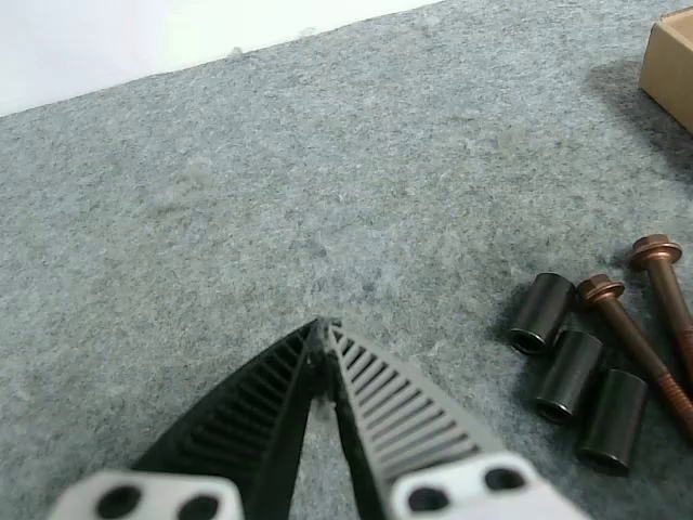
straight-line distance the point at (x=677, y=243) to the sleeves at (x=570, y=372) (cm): 9.7
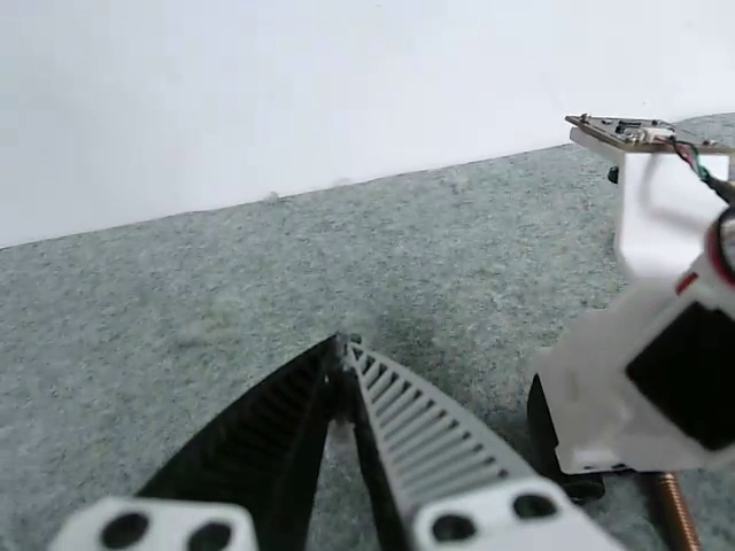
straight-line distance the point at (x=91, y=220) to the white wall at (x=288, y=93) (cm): 21.1
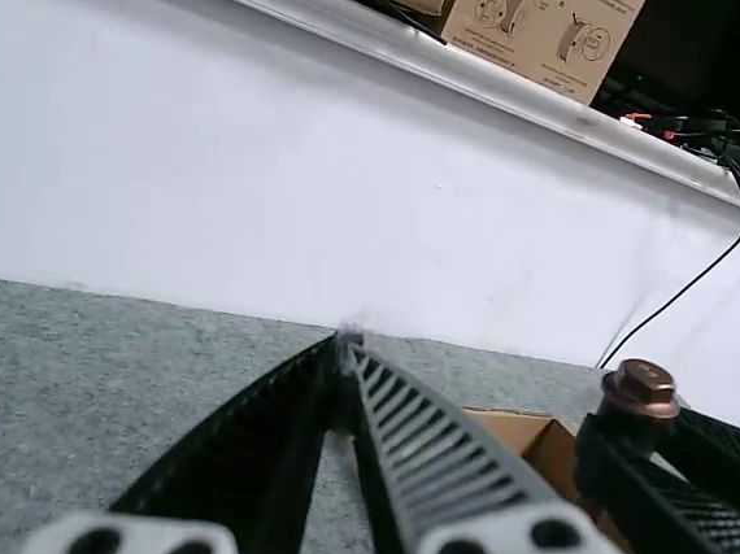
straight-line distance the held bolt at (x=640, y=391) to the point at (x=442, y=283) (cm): 43.2
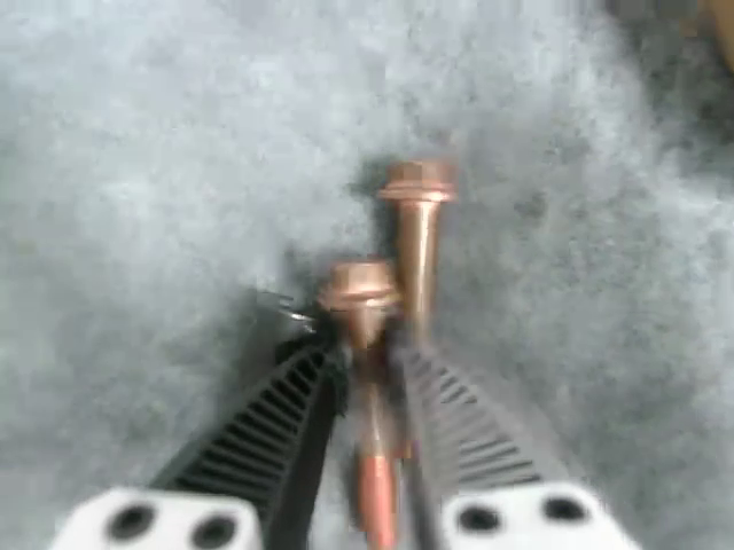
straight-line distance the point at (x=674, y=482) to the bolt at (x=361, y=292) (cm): 9.4
